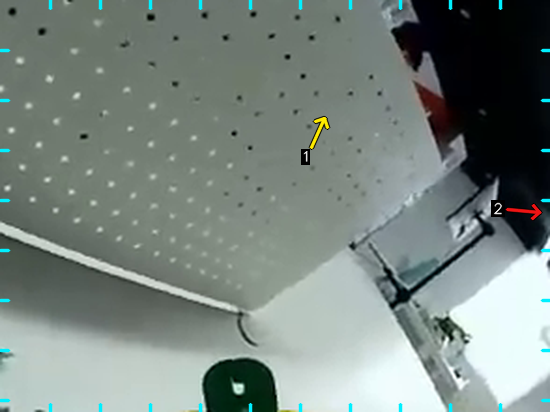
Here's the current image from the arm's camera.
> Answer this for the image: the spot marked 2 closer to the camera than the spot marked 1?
No
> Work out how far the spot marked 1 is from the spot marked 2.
It comes to 509.9 cm.
